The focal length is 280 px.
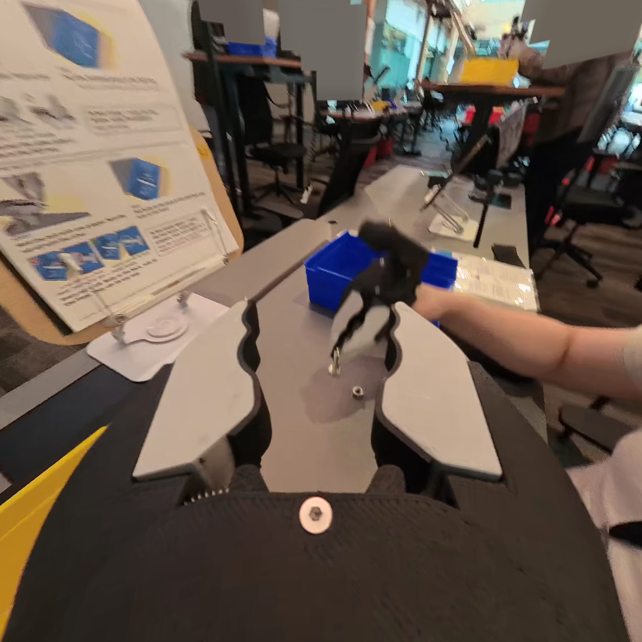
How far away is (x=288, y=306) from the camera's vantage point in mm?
631

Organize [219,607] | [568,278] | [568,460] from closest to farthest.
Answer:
1. [219,607]
2. [568,460]
3. [568,278]

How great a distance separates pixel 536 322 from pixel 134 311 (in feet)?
1.96

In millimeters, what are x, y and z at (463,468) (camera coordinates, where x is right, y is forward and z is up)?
(31, 60, -32)

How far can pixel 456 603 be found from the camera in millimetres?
40

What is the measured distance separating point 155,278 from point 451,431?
0.45 m

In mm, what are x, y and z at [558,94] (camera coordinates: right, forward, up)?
(1182, 1373, 1127)

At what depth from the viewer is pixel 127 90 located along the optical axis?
14.47 inches

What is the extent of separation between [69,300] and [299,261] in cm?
53.3

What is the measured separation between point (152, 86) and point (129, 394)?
451 mm

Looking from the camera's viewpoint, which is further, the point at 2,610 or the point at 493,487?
the point at 2,610

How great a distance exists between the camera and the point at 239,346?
0.10 m

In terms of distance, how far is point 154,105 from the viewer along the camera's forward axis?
39.5 centimetres

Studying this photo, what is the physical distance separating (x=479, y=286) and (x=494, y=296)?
1.83 inches

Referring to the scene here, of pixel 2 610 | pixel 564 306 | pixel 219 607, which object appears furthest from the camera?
pixel 564 306

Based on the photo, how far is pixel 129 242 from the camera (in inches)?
15.27

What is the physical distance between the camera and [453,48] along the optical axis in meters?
4.82

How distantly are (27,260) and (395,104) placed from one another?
6.21 m

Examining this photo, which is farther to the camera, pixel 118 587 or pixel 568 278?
pixel 568 278

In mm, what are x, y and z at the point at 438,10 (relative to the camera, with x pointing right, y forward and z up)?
(1801, 4262, 4766)

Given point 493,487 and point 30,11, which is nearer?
point 493,487

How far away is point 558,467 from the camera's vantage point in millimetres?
60

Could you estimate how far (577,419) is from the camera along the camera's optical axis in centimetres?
56.5
